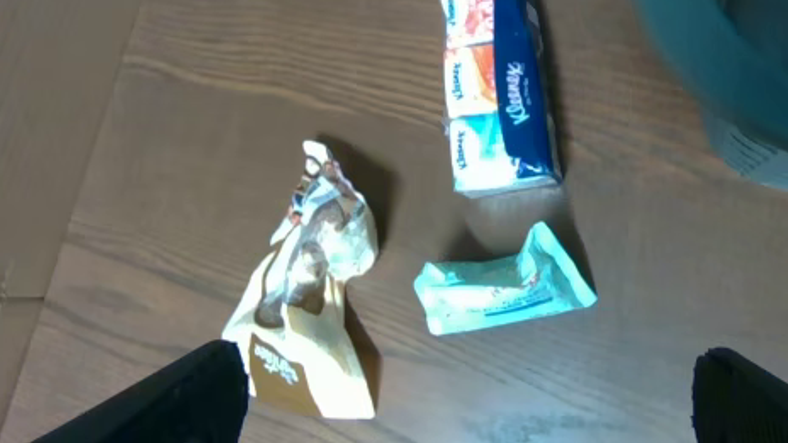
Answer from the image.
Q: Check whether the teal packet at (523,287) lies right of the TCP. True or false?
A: True.
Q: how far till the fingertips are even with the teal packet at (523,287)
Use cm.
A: 23.2
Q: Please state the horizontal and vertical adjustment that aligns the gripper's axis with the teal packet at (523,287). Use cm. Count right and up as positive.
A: 3.7, -15.8
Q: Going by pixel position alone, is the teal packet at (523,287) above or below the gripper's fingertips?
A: Above.
